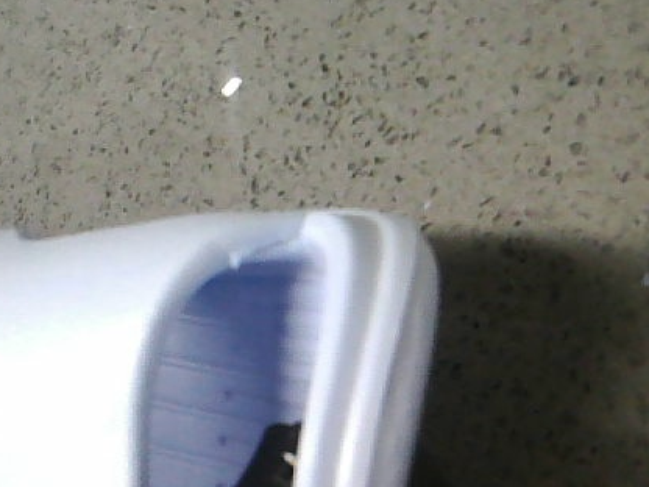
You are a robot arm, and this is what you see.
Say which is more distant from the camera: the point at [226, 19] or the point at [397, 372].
the point at [226, 19]

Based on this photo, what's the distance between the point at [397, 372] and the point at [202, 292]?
~0.059 meters

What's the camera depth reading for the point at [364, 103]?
~0.200 meters

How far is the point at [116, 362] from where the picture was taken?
~0.126 meters

